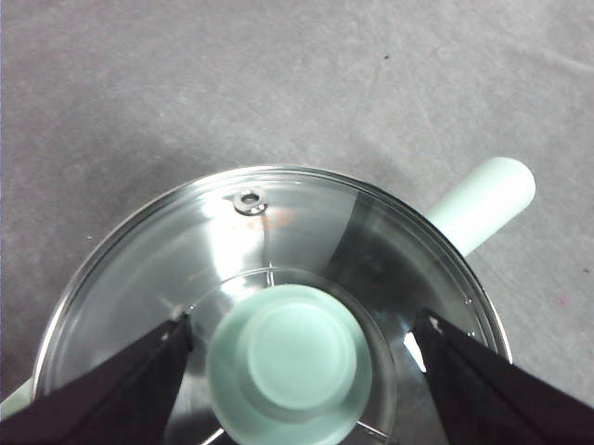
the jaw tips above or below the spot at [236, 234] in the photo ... Below.
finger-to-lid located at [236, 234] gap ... 71 mm.
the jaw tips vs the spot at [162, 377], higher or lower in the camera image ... Higher.
